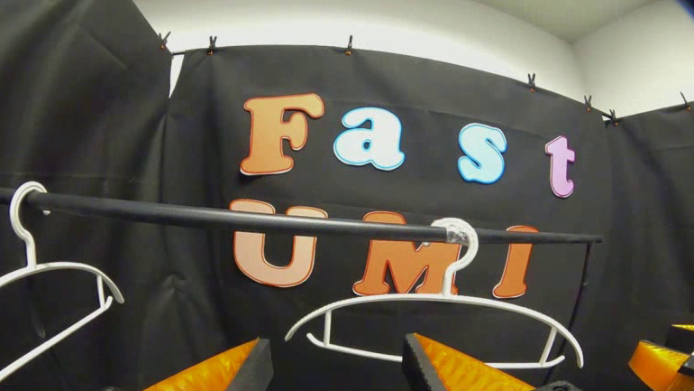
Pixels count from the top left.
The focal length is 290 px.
Q1. the rail at (300,221) further than 330 mm from cam
A1. Nope

Q2. Is point (169,222) less than 140 mm away from where the picture was taken?
A2. Nope

Q3. How far is point (229,244) from where the picture was taken? (Unit: mm)
A3. 966 mm

Q4. Can you see whether point (132,71) or point (278,337) is farther from the camera?
A4. Point (278,337)

Q5. How far is the rail at (300,221) away from point (229,244)? (Unit: mm)
A5. 830 mm

